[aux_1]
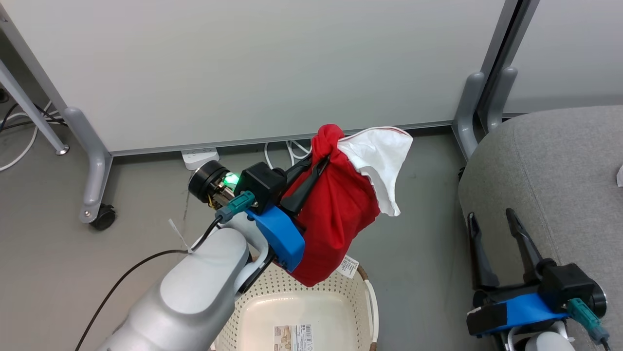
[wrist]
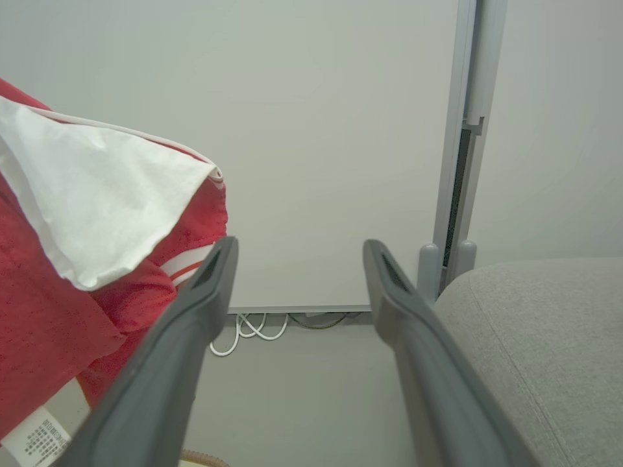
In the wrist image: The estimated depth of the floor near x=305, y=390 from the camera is 66.1 cm.
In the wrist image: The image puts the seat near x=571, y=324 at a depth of 30.0 cm.
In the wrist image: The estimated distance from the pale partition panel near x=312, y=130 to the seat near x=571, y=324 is 47.7 cm.
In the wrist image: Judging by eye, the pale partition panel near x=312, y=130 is 59.6 cm from the camera.
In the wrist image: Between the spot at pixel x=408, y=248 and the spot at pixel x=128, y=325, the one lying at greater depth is the spot at pixel x=408, y=248.
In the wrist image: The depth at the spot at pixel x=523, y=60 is 53.9 cm.
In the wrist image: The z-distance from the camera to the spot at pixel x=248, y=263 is 72.7 cm.
